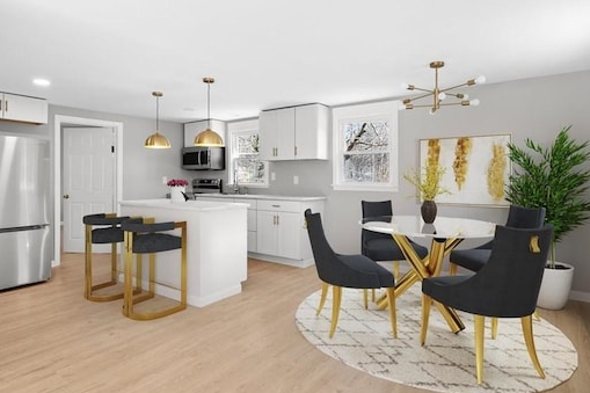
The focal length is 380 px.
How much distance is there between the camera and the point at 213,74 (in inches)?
149

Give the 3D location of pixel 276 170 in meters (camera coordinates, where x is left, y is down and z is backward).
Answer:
(0.30, -0.40, -5.97)

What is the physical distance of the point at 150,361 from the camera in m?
2.47

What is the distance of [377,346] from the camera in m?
2.73

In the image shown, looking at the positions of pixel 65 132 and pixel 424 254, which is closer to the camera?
pixel 424 254

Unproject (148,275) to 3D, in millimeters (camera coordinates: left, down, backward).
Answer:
(1522, 819, -3918)

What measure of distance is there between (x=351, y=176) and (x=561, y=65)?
8.53 ft

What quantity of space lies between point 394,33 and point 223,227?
2309 mm

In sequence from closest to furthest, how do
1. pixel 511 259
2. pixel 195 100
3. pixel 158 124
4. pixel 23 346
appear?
pixel 511 259 → pixel 23 346 → pixel 195 100 → pixel 158 124

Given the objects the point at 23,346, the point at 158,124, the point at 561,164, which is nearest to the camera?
the point at 23,346

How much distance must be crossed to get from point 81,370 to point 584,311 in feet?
13.4

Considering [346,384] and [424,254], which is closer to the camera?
[346,384]

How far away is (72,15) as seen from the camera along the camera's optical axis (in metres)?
2.44

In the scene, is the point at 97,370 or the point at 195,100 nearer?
the point at 97,370

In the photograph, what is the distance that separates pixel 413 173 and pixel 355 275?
2.34m

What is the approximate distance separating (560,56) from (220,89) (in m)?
3.34

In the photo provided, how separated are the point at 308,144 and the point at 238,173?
1.82 metres

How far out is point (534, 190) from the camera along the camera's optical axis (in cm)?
354

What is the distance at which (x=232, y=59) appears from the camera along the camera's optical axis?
10.9ft

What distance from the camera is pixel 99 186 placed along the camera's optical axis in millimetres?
5768

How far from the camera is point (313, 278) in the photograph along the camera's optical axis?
454 cm

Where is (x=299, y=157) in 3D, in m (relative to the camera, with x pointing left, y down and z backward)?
(-0.06, -0.55, -5.31)

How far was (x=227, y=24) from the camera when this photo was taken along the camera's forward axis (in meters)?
2.61
